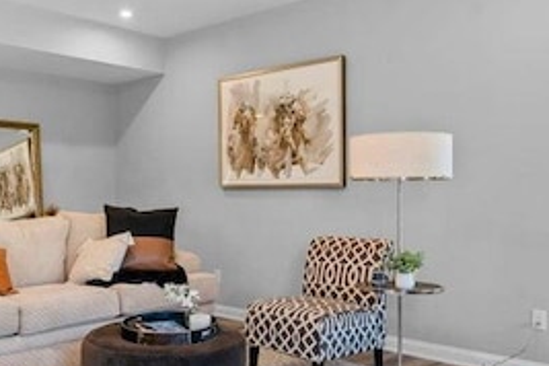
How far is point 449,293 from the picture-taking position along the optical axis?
4.35 m

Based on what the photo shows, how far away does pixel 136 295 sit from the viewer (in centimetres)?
413

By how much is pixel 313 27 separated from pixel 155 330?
297 cm

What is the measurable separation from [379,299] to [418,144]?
1061mm

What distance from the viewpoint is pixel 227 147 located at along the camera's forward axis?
556 cm

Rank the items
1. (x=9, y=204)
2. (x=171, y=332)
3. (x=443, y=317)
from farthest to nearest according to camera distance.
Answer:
(x=9, y=204)
(x=443, y=317)
(x=171, y=332)

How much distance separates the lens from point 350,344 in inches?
144

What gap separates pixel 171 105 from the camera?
6089 mm

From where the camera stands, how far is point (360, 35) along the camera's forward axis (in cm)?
480

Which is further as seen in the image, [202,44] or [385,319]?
[202,44]

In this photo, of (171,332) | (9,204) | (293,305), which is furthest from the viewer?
(9,204)

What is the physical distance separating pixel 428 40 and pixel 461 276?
1.62 meters

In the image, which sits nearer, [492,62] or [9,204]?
[492,62]

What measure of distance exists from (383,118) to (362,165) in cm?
126

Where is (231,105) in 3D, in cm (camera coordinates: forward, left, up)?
(553, 41, 68)

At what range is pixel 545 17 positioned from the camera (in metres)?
4.01

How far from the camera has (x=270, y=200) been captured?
532 centimetres

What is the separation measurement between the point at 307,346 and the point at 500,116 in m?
1.94

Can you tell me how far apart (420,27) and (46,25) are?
116 inches

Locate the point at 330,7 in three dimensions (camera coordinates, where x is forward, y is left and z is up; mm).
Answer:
(4961, -400, 1359)

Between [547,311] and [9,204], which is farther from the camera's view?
[9,204]

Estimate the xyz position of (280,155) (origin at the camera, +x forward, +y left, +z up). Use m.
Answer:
(5.21, -0.02, 0.23)

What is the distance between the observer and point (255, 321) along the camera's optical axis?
374 centimetres
